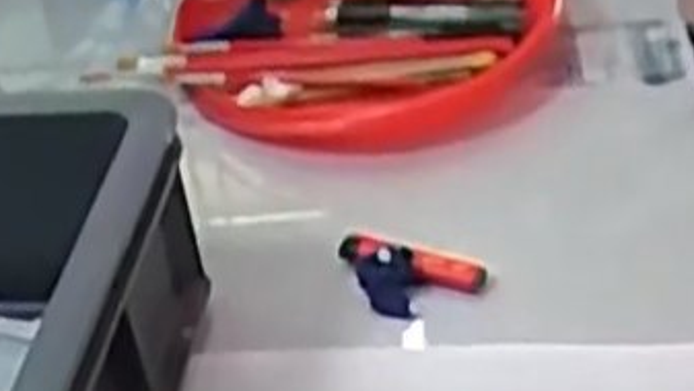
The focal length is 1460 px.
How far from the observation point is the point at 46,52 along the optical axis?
107.0cm

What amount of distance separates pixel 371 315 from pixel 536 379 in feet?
0.379

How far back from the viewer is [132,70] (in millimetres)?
943

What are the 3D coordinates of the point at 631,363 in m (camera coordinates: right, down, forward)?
(0.132, 0.078, 0.675)

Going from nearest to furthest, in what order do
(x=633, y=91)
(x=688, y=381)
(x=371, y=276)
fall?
1. (x=688, y=381)
2. (x=371, y=276)
3. (x=633, y=91)

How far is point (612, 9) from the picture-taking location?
36.40 inches

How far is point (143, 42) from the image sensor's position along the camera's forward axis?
958 mm

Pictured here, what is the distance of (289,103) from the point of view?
2.908 feet

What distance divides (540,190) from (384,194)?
3.56 inches

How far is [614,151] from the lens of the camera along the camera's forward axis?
0.811 m

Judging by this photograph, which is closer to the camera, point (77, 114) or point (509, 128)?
point (77, 114)

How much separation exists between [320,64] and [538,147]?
166mm

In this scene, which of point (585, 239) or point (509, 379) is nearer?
point (509, 379)

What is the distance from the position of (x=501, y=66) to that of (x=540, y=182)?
11.9 centimetres

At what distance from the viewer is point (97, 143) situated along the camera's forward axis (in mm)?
704

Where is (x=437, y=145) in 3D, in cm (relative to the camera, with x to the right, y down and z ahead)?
(5.3, -2.9, 85.5)

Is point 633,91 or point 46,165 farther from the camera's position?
point 633,91

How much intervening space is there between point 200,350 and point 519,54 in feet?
0.946

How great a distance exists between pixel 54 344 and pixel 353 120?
0.337m

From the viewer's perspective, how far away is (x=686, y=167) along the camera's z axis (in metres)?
0.820

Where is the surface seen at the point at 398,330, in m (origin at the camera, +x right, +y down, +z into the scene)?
(0.027, 0.069, 0.749)

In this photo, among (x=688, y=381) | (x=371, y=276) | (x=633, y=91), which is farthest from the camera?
(x=633, y=91)

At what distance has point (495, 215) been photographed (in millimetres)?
807
